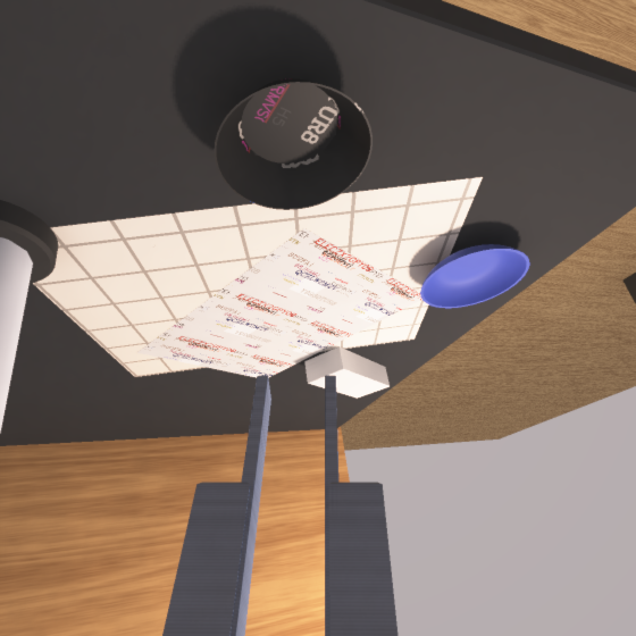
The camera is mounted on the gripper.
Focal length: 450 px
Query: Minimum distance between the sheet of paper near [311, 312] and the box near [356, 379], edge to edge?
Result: 0.5 cm
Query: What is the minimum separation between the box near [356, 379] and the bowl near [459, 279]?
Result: 16.5 cm
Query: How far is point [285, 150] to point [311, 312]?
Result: 24.5 cm
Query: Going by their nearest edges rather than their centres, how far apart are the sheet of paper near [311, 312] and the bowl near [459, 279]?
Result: 2.1 cm
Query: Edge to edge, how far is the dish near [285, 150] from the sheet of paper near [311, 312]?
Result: 6.6 cm
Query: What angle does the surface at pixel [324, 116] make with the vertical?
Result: 90 degrees
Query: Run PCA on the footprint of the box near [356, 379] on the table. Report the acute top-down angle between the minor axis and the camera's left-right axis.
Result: 33 degrees
